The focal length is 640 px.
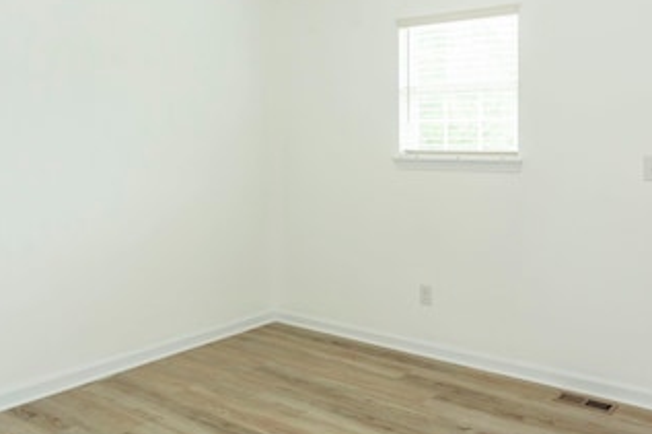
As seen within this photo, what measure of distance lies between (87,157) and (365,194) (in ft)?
5.78

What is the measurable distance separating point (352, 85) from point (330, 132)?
1.25 feet

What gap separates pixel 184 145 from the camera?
424cm

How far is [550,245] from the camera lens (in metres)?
3.56

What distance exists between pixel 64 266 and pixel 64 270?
2 cm

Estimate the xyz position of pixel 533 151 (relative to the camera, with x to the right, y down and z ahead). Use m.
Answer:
(1.18, -0.38, 3.56)

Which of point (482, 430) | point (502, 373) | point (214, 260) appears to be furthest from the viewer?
point (214, 260)

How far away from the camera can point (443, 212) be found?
3981mm

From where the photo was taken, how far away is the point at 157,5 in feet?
12.9

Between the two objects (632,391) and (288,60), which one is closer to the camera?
(632,391)

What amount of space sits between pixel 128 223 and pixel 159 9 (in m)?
1.34

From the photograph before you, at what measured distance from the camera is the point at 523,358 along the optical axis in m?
3.74

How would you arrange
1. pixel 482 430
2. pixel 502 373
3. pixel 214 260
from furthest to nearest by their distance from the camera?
1. pixel 214 260
2. pixel 502 373
3. pixel 482 430

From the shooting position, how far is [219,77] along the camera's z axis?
442 cm

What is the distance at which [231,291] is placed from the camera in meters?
4.66

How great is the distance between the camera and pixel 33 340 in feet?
11.7

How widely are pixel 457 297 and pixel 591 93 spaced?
145cm

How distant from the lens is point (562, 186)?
3.48m

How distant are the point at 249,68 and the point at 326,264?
5.00 feet

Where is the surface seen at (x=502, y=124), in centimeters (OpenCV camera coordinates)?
(106, -56, 373)

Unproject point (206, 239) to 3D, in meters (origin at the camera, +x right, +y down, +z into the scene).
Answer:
(-0.80, 0.14, 4.46)

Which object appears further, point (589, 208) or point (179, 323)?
point (179, 323)

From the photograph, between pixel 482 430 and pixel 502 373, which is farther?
pixel 502 373
